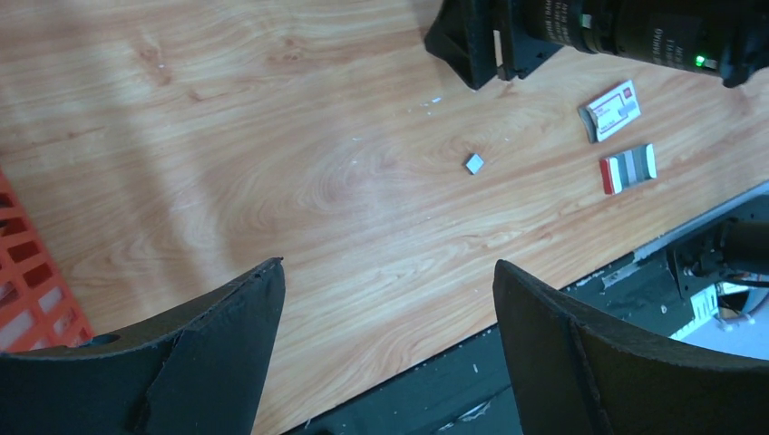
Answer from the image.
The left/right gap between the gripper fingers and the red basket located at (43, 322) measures 17.1 cm left.
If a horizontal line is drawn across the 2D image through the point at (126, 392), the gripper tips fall above it.
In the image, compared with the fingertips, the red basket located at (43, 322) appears lower.
